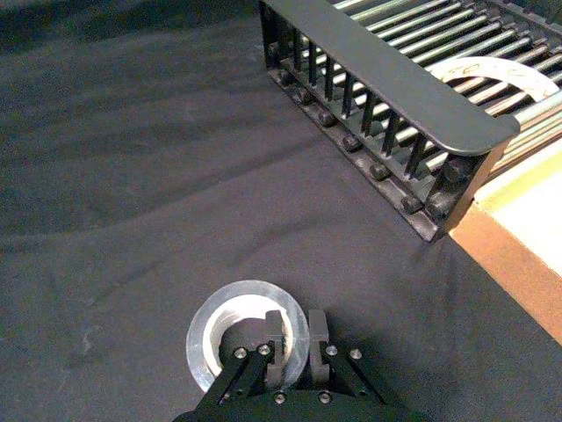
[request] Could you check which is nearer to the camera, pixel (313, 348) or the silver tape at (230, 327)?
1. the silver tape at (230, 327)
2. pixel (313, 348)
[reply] 2
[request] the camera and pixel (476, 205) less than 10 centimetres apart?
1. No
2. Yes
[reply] 1
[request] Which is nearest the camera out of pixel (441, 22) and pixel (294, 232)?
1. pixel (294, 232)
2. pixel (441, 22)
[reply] 1
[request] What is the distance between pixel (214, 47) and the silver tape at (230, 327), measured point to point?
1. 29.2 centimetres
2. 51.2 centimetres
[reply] 1
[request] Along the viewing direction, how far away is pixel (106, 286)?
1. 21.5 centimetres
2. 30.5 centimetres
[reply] 1
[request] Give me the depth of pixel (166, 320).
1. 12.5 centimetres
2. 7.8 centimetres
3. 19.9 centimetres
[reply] 3
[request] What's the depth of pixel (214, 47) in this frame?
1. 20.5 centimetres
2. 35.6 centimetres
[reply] 2
